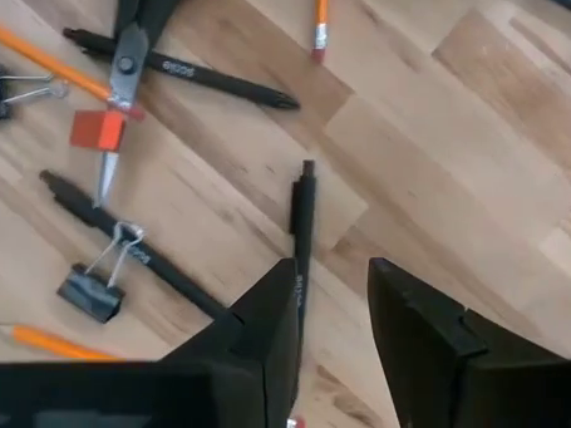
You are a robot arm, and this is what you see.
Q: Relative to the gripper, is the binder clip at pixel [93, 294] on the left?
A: yes
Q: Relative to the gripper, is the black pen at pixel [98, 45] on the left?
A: yes
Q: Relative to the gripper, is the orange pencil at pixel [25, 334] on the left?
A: yes
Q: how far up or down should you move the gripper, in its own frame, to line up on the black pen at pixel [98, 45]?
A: 5.9 cm up
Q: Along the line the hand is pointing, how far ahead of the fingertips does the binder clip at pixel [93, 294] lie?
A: about 9.7 cm
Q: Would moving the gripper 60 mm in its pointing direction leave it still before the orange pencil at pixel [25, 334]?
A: yes
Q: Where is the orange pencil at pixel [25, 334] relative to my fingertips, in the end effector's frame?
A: 17.0 cm to the left, 9.7 cm down, 9.6 cm forward
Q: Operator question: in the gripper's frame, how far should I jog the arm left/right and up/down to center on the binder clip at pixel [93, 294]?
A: 12.5 cm to the left, 7.0 cm down
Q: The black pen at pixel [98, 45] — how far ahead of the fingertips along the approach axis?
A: about 15.2 cm
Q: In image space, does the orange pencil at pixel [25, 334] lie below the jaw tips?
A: yes
